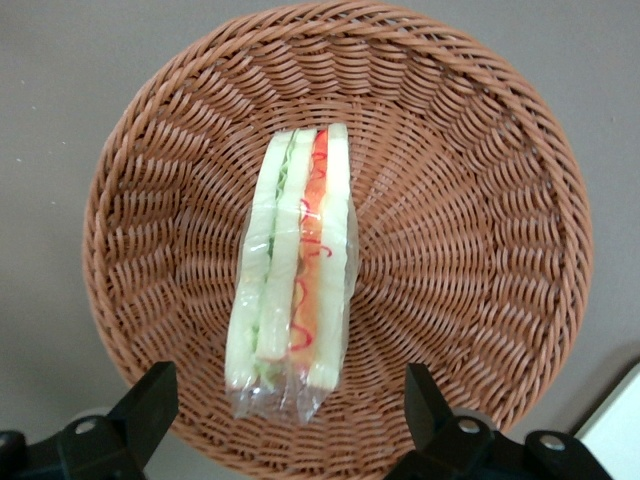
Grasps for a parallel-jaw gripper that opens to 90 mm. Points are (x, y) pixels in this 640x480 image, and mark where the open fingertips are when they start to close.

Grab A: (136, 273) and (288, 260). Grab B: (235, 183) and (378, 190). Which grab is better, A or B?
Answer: B

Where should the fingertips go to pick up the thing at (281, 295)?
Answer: [[217, 254], [376, 257]]

